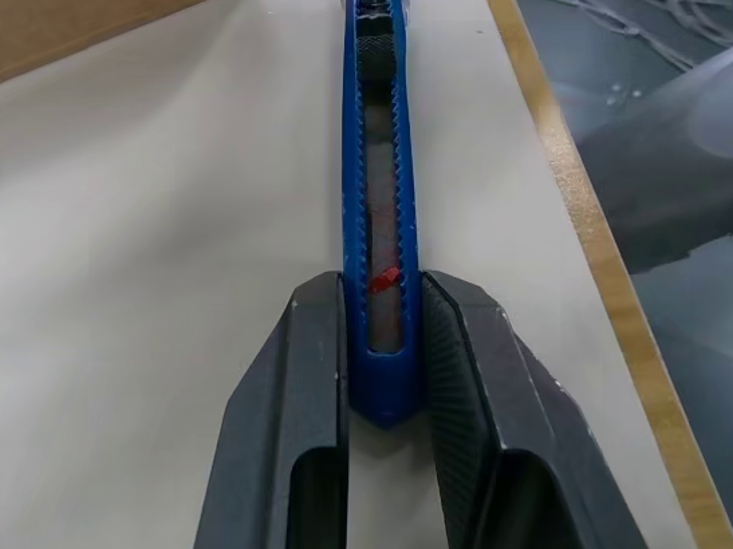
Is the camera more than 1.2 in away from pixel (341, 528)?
Yes

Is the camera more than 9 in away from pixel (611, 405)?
No

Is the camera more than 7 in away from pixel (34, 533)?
No

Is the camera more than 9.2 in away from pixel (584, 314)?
No

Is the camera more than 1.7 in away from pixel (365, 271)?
Yes

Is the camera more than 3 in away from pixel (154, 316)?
Yes

